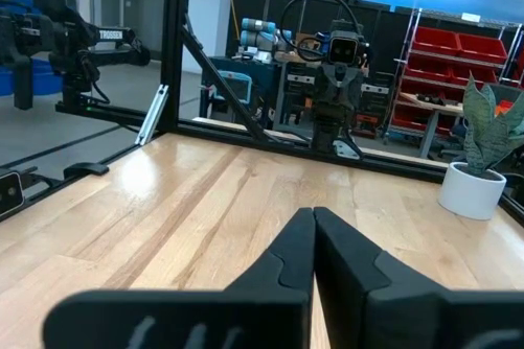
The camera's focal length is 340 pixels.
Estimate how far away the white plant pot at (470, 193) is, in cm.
58.3
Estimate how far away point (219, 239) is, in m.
0.41
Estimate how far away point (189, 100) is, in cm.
331.6
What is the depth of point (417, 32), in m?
3.76
